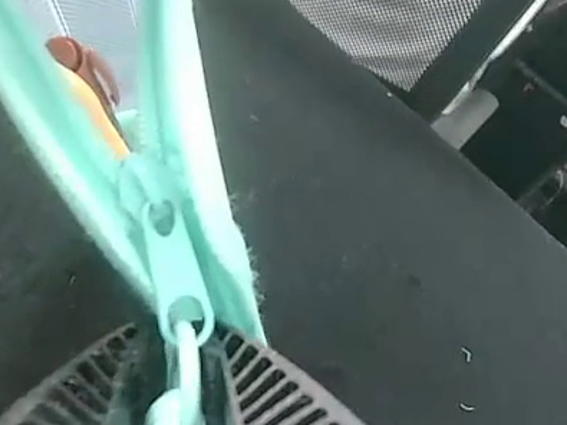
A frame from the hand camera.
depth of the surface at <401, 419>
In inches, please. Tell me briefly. The surface at <401, 419> is at a depth of 12.1 in.
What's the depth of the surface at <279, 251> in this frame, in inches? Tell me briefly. The range from the camera to the surface at <279, 251> is 13.6 in.
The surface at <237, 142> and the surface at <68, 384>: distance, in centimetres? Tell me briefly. The straight-line distance between the surface at <237, 142> and the surface at <68, 384> is 29.6 cm.
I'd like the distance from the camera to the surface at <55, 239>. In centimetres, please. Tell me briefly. The camera is separated from the surface at <55, 239> by 28.4 cm.
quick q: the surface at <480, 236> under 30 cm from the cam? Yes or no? no
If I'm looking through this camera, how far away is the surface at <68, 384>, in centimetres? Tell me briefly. The depth of the surface at <68, 384> is 10.4 cm.
